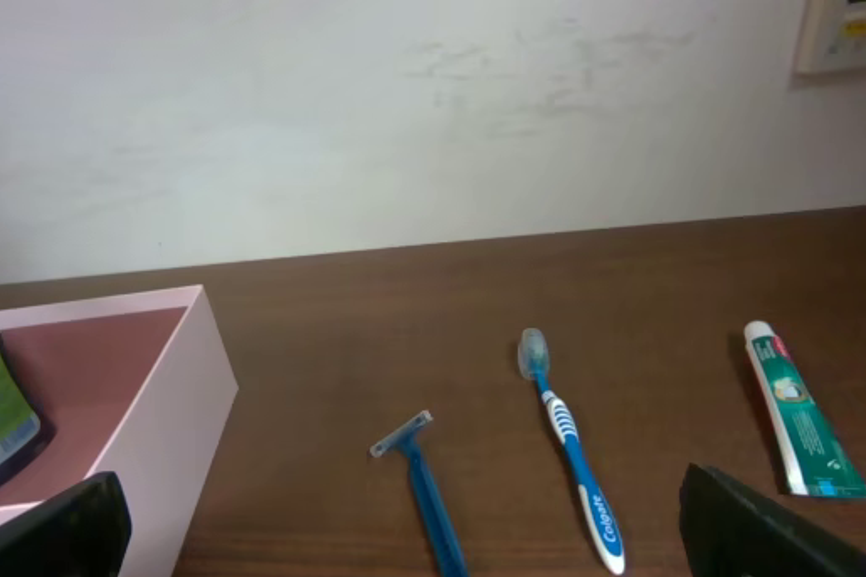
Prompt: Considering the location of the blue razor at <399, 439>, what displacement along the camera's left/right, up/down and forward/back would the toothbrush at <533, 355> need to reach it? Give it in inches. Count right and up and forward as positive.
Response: [-3.8, -1.9, -1.5]

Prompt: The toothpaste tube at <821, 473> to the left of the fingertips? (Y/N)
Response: N

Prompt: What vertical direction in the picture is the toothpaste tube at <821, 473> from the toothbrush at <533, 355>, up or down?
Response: down

